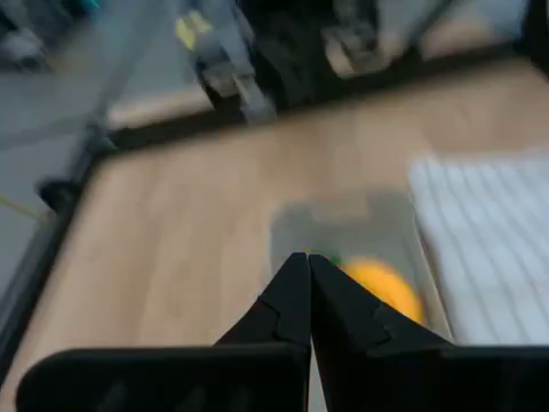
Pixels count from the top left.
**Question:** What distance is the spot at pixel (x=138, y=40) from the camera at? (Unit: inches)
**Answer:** 117.8 inches

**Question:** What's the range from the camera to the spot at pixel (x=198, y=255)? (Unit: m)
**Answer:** 0.453 meters

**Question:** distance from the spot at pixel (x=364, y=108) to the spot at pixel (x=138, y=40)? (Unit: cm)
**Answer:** 298.1 centimeters

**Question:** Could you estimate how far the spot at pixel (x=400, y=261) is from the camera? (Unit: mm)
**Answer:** 375 millimeters

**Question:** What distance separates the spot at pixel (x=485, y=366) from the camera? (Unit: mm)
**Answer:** 35 millimeters

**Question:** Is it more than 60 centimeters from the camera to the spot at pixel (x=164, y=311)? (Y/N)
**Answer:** N

